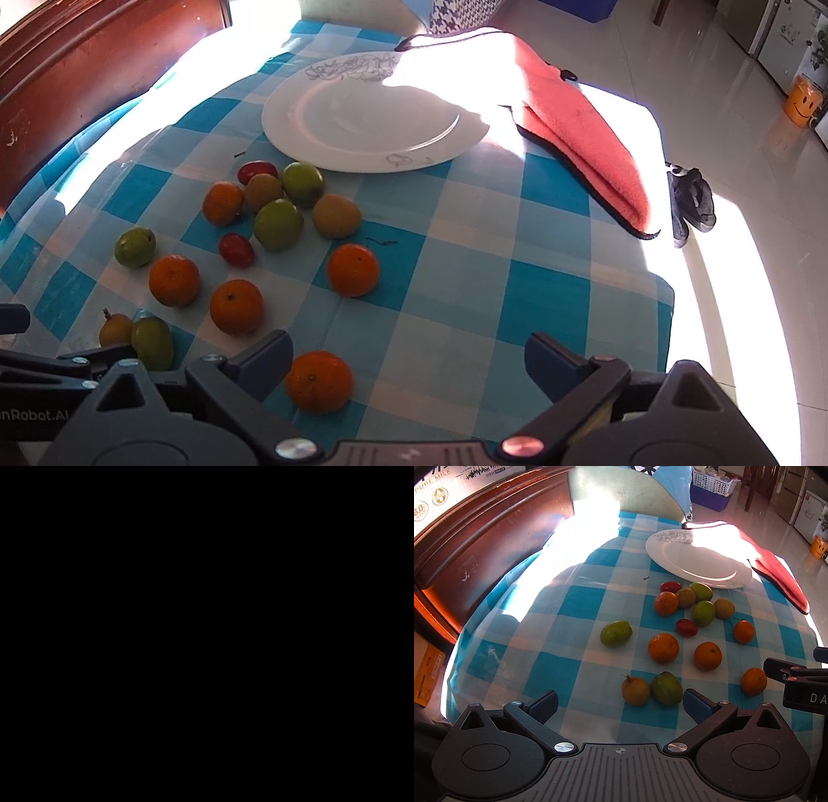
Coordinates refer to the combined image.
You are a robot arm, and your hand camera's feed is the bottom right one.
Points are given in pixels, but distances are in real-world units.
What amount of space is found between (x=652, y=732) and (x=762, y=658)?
0.592 feet

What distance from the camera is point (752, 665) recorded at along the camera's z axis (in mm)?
207

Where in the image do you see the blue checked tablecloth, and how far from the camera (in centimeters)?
(569, 646), 22.8 centimeters

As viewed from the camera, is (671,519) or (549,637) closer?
(549,637)

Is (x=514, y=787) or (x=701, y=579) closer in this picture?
(x=514, y=787)

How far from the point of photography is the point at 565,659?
22.0 centimetres

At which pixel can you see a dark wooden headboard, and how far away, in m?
(479, 538), 0.198 m

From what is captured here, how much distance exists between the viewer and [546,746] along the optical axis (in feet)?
0.197

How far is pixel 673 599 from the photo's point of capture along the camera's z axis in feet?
0.751

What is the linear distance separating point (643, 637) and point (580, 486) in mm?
475

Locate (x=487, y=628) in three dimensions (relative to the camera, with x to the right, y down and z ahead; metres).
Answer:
(-0.209, -0.025, 0.247)

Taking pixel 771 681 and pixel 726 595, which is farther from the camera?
pixel 726 595

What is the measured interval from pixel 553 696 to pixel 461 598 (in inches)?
8.98

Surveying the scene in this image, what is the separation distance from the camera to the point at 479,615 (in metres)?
0.244

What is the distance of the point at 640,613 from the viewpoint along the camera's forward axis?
25.1 cm

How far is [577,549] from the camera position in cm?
34.5

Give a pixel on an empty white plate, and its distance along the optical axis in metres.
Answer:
(696,560), 0.314 metres

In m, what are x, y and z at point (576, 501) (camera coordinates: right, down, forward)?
(-0.131, -0.412, 0.433)

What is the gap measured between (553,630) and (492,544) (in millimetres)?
189

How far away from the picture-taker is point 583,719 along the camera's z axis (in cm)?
18.4
